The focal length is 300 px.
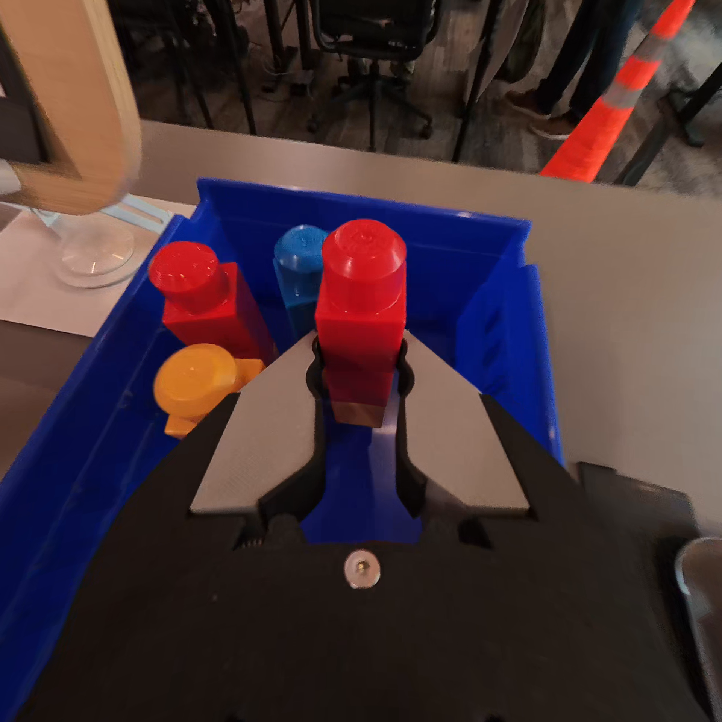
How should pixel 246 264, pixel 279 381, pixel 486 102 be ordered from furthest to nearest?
pixel 486 102 > pixel 246 264 > pixel 279 381

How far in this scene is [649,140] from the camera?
1691 mm

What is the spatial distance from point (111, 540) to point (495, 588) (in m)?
0.07

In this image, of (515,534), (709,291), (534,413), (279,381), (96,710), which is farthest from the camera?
(709,291)

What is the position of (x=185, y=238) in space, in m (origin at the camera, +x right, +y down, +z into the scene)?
(-0.106, -0.074, 0.184)

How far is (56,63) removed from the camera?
3.98 inches

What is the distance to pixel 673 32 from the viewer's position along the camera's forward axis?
0.94 metres

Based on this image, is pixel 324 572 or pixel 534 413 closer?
pixel 324 572

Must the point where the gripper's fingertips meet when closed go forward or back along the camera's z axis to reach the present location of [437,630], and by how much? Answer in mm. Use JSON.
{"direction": "back", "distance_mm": 109}

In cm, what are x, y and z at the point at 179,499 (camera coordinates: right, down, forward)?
(-3.8, 2.9, 6.4)

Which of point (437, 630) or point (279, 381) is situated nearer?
point (437, 630)

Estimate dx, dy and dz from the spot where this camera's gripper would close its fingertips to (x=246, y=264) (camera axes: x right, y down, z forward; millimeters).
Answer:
(-92, -64, 92)

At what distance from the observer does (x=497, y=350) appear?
18.8 cm

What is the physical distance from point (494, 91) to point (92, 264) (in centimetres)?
255.9

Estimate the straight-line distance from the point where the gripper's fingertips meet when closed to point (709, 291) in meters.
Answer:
0.37

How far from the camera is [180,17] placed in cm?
160.7

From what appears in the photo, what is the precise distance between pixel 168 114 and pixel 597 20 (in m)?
2.21

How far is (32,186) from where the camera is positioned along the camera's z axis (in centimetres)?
13.2

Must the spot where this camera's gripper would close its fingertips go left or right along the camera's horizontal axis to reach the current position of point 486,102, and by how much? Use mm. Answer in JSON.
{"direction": "right", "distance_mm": 773}

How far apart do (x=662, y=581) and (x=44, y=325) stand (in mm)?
493

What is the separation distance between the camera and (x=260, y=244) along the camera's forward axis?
0.23m

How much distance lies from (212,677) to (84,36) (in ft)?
0.56

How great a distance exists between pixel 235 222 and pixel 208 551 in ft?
0.71

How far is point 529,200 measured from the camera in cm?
34.6

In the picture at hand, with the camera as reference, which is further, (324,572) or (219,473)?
(219,473)

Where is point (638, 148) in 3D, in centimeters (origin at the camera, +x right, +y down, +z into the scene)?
(153.5, -117.4, 167.5)

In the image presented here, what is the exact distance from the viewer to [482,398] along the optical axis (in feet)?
0.30
